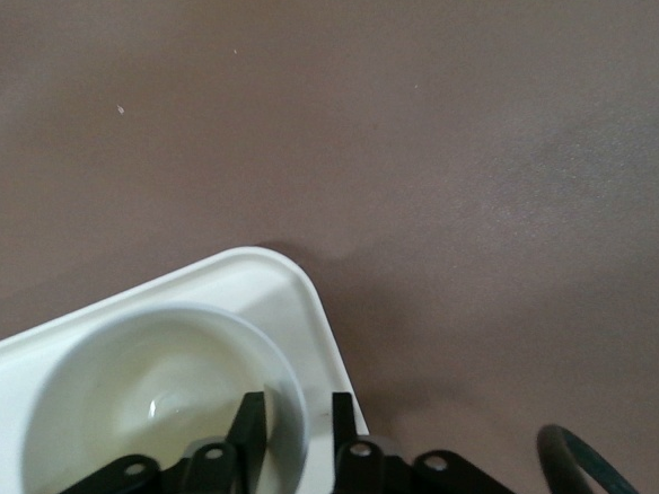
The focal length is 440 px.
> From the camera, how far is point <409, 338> (metres)? Leave out the unit.
0.197
> Of point <343, 485> and point <164, 71>, which is a longer way from the camera?
point <164, 71>
> How far from the camera would you say point <348, 431> is (metres)? Leave out the unit.
0.130
> depth from camera for point <72, 243>
Answer in metres. Leave out the unit.
0.219
> From where the camera is, is point <228, 59> the more distant one compared to point <159, 473>?
yes
